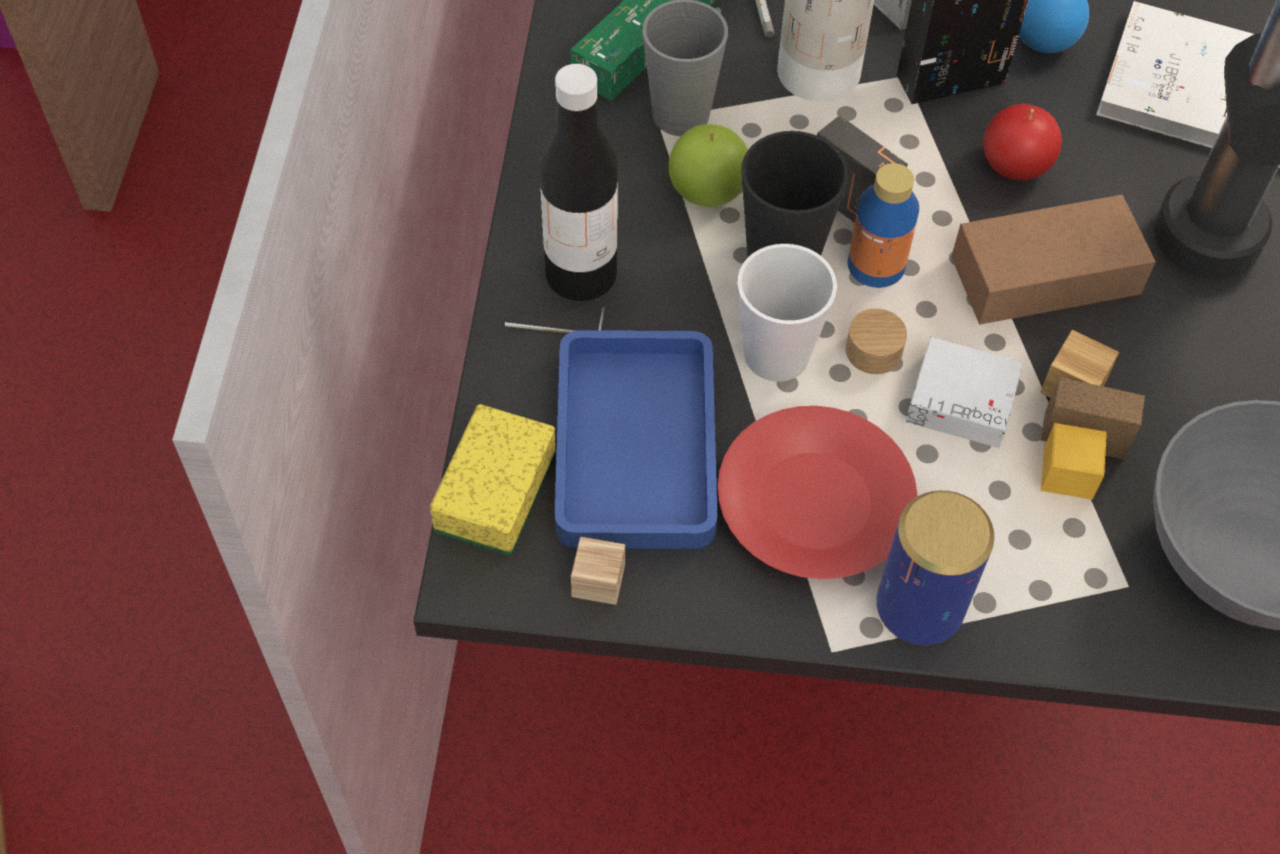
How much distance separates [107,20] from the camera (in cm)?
251.3

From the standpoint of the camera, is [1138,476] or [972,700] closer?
[1138,476]

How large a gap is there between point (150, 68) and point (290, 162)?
1674mm

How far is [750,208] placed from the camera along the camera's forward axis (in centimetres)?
134.4

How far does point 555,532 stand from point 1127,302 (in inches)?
20.48

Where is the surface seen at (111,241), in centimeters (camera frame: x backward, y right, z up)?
(-257.8, -80.2, 28.2)

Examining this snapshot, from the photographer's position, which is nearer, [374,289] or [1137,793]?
[374,289]

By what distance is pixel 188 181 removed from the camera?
2.64 meters

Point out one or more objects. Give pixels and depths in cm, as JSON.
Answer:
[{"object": "tray", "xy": [636, 439], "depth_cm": 133.5}, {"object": "box", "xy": [1096, 413], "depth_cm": 129.5}]

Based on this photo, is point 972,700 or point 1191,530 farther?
point 972,700

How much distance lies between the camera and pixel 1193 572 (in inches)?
47.23

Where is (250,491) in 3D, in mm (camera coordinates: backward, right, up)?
(-1157, -265, -44)

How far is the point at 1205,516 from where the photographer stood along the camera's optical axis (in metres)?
1.30

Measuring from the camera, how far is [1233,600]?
1.19m

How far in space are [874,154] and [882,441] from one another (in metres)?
0.25

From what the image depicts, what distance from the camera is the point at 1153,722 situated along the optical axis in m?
2.19

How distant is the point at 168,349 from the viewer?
247.5 cm

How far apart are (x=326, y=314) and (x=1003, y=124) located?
1.942ft
